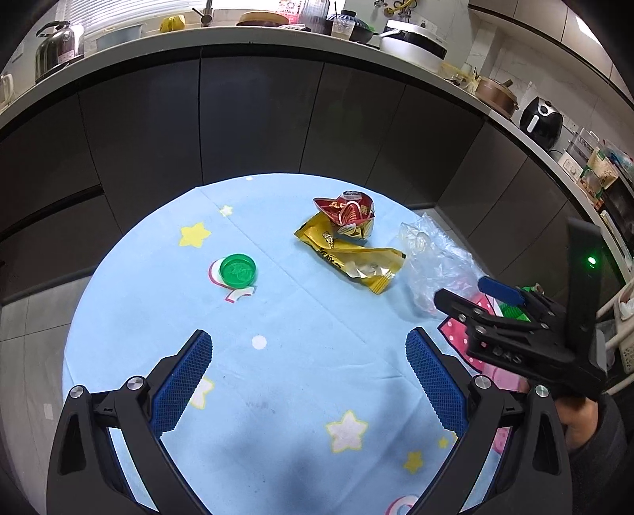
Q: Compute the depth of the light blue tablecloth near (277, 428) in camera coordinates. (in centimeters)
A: 16.5 centimeters from the camera.
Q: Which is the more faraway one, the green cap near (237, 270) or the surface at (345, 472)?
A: Looks like the green cap near (237, 270).
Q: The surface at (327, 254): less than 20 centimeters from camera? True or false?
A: false
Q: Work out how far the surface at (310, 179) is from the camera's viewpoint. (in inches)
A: Somewhere near 14.3 inches.
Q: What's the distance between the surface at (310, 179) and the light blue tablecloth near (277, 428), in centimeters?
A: The distance is about 33.3 centimeters.
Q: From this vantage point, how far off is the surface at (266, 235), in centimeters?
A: Somewhere near 28.0 centimeters.
